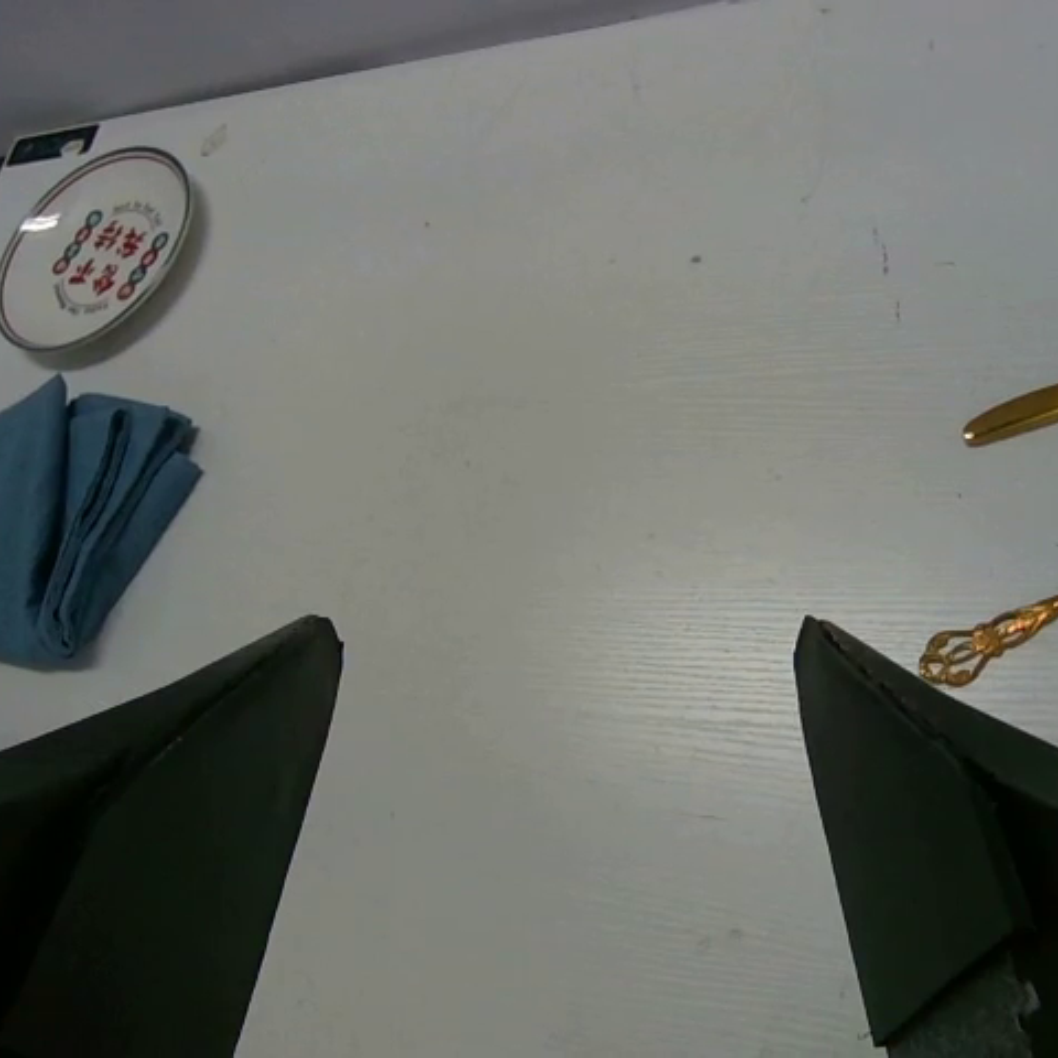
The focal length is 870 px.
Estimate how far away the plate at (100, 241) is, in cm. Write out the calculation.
True size ≈ 20.4 cm
Edge pixels: (6, 337), (179, 164)
Size in the image = √((179 − 6)² + (337 − 164)²) = 245 px
Depth = focal length × true size ÷ size in the image = 870 × 20.4 ÷ 245 = 72.4 cm
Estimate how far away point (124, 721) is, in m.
0.10
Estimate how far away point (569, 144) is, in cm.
59.6
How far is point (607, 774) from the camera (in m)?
0.43
